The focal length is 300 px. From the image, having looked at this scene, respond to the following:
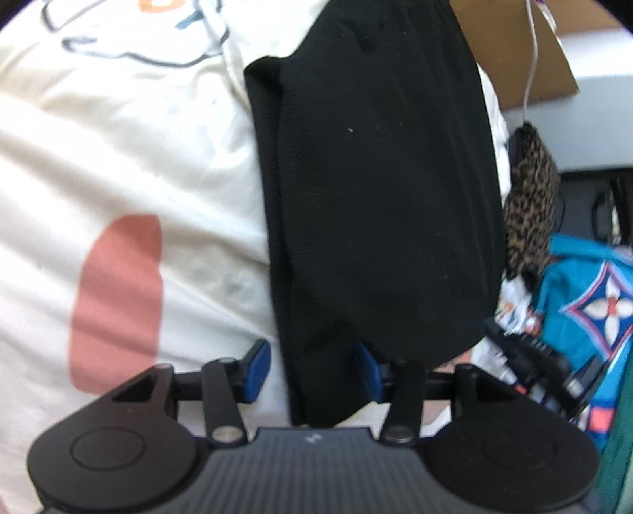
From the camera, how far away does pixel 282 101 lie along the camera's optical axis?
0.135 metres

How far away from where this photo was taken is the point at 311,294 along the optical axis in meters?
0.155

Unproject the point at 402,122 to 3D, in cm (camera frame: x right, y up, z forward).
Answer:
(7.1, 12.8, 20.3)

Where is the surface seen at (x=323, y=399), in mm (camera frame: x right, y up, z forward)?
(5, -71, 165)

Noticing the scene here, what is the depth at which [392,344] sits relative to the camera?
19.8 centimetres

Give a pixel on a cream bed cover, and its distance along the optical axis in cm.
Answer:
(138,166), 10.5 cm

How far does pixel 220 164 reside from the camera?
0.422 feet

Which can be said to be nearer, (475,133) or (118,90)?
(118,90)

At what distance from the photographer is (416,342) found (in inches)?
8.56

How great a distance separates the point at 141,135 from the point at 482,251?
32.7 centimetres

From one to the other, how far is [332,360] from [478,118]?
36.1cm

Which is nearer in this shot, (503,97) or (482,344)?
(482,344)

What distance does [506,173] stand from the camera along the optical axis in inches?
14.78

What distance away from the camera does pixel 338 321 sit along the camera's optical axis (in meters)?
0.165

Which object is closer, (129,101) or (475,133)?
(129,101)

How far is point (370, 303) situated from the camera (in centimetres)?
18.0

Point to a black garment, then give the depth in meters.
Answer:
(376, 197), 0.181 meters

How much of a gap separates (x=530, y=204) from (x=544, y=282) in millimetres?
228

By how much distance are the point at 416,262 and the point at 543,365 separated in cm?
24.5
